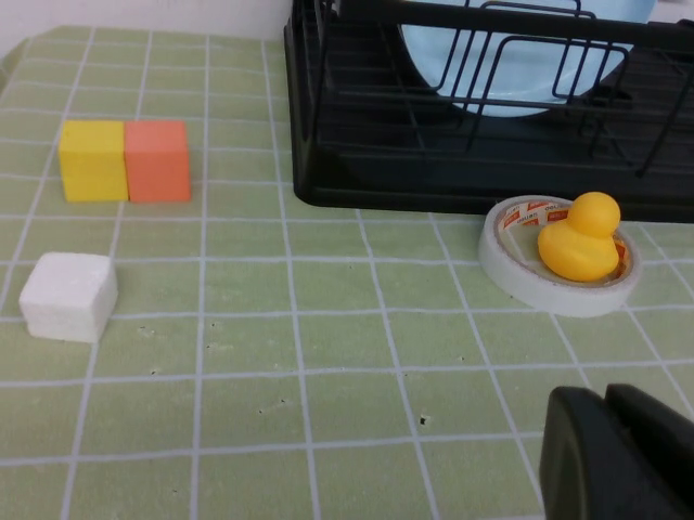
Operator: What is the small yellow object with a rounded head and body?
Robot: It looks like a small toy duck.
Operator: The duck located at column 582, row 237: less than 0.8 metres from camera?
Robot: yes
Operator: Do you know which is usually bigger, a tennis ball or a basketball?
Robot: A basketball is bigger than a tennis ball.
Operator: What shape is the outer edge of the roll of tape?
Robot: Round, like a ring.
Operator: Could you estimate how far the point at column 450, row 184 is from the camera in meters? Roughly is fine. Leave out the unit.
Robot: 0.45
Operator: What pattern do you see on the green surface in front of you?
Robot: It has a grid of pale lines, like square tiles.
